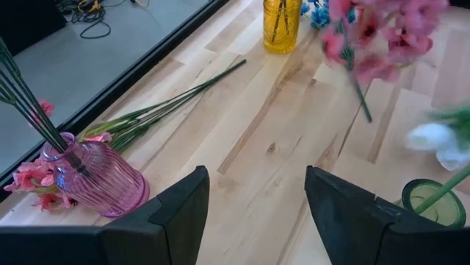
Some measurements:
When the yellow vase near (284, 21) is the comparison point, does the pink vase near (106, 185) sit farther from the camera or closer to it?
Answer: Closer.
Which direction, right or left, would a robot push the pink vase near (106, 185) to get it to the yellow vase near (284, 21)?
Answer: Right.
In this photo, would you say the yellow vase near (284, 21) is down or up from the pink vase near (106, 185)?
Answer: Up.
